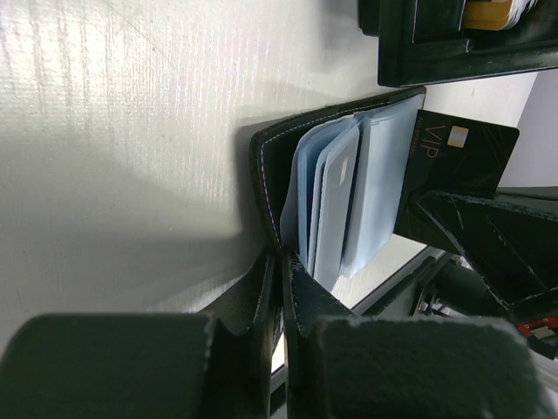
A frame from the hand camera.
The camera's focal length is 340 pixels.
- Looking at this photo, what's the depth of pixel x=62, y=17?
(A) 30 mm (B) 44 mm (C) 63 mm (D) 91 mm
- C
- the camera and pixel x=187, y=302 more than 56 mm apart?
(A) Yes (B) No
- A
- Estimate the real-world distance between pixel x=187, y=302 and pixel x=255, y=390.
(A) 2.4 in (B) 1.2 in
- A
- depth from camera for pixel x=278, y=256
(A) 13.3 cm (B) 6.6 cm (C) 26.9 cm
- A
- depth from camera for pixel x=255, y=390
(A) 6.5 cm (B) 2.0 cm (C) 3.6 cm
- A
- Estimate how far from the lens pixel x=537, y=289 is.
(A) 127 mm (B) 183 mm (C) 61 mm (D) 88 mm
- B
